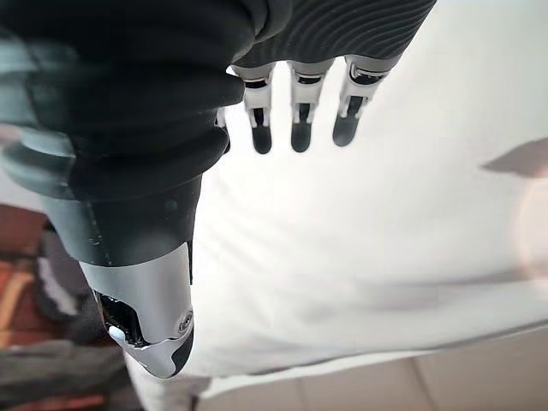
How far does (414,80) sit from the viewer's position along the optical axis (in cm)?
24.4

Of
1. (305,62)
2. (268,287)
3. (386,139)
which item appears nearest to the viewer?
(305,62)

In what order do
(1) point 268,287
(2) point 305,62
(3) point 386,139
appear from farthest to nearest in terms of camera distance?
(1) point 268,287 > (3) point 386,139 > (2) point 305,62

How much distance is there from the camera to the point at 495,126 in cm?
21.6

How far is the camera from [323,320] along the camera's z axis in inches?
14.78

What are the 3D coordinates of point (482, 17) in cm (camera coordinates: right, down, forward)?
(17.1, -15.6, 20.7)

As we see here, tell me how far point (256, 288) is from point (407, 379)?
0.828 ft

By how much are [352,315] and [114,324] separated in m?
0.333

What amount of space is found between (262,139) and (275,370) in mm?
529

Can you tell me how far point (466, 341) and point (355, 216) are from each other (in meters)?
0.224

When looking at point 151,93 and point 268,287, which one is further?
point 268,287

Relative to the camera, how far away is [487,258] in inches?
10.12

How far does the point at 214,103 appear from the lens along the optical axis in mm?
64

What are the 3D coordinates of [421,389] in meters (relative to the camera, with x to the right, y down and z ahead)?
(0.223, 0.242, 0.379)

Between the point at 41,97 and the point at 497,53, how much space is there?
0.956 feet

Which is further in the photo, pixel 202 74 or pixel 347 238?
pixel 347 238

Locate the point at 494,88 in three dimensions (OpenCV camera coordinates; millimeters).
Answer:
(183, -102, 212)

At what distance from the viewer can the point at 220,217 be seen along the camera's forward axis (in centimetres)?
44.5

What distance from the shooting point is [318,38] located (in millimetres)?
89

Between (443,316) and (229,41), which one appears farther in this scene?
(443,316)

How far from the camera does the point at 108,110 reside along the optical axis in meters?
0.049

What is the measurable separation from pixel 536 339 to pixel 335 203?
271 millimetres

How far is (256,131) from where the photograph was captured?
16.6cm
